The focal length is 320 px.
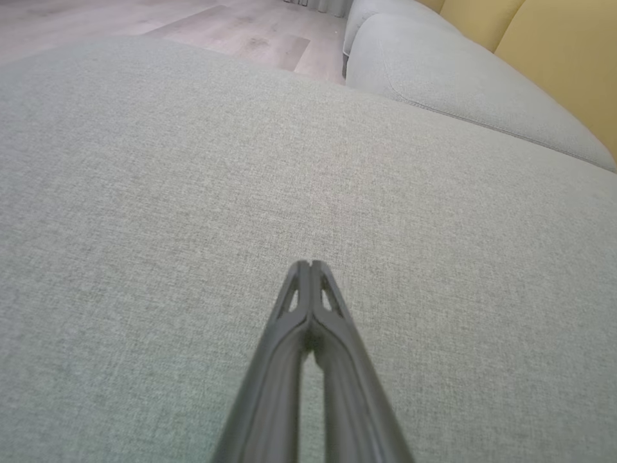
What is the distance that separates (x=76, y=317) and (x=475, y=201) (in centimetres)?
27.2

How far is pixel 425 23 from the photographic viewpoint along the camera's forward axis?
51.26 inches

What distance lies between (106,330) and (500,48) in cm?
177.1

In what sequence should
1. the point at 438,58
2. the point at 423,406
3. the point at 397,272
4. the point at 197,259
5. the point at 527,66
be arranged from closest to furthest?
the point at 423,406, the point at 197,259, the point at 397,272, the point at 438,58, the point at 527,66

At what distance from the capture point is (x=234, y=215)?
0.620 feet

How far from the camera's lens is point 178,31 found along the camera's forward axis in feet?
5.340

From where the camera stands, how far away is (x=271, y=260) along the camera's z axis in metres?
0.174

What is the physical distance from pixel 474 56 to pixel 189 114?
98.8 cm

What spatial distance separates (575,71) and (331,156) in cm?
109.0

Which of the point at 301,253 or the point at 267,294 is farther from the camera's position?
the point at 301,253

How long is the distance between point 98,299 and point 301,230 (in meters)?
0.110

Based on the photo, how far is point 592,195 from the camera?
1.049 ft

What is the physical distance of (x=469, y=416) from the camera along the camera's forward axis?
5.62 inches

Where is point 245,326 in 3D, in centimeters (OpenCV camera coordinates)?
(-3.0, 4.6, 14.8)

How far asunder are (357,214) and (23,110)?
0.254 m

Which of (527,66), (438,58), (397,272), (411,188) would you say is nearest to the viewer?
(397,272)

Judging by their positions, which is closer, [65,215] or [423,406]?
[423,406]

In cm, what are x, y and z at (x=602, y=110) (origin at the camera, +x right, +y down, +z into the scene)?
(74.7, -30.9, 77.7)

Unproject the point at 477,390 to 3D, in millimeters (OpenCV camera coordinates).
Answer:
(85, 79, 151)

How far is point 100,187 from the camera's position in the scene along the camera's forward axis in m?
0.183

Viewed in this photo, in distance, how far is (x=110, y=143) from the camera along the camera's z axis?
8.34 inches

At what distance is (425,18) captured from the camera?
58.87 inches
